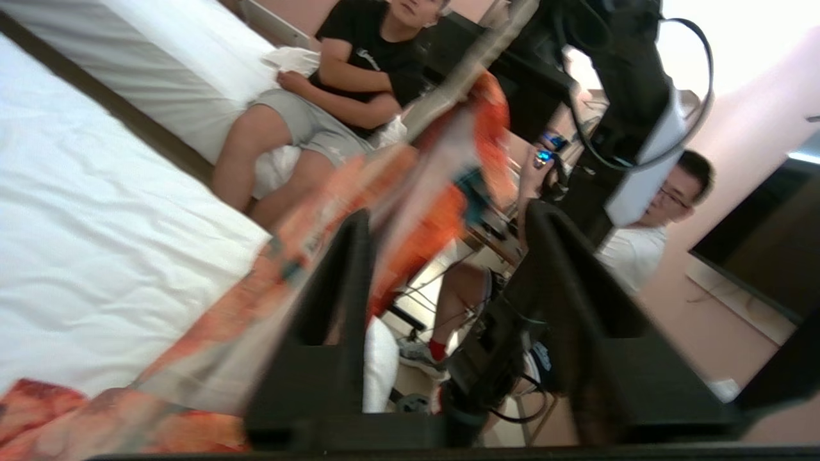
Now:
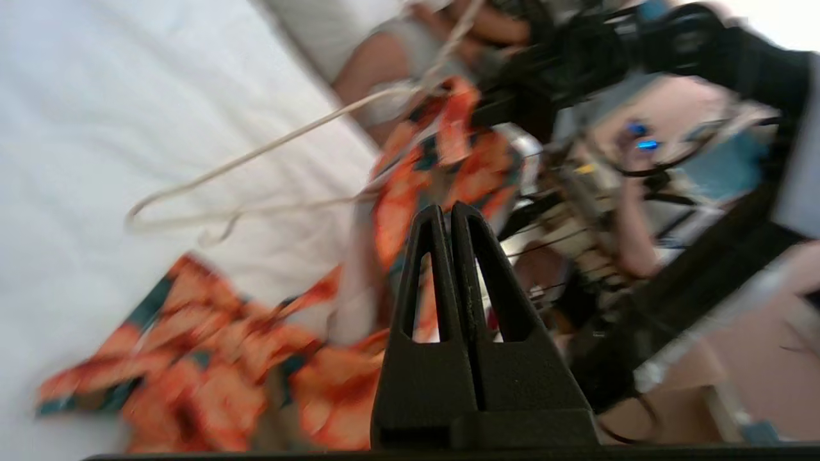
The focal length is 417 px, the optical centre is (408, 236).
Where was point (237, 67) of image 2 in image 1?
[78, 173]
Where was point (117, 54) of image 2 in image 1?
out of view
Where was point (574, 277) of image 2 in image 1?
[495, 287]
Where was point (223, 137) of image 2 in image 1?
[64, 243]
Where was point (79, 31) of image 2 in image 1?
out of view
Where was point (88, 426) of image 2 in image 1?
out of view
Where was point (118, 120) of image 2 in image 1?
out of view
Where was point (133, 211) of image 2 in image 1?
out of view
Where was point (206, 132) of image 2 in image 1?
[42, 243]
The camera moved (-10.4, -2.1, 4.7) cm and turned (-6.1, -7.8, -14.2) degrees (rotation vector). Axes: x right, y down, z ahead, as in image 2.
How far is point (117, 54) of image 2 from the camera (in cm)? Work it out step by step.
In image 1: out of view, so can't triangulate
Depth ≈ 43.0 cm
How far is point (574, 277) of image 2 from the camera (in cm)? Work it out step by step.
In image 1: (495, 287)
Lens distortion: small
Without the rotation = (495, 287) rotated by (6.1, 7.8, 14.2) degrees = (544, 271)
Disparity in x = 544 - 574 = -30 px
Pixels from centre = 544 - 408 = 136 px
Depth = (focal length * move right - pixels from centre * move ahead) / disparity = (417 * (-10.4) - 136 * 4.7) / (-30) = (-4336.8 - 639.2) / (-30) = -4976 / (-30) = 165.9 cm
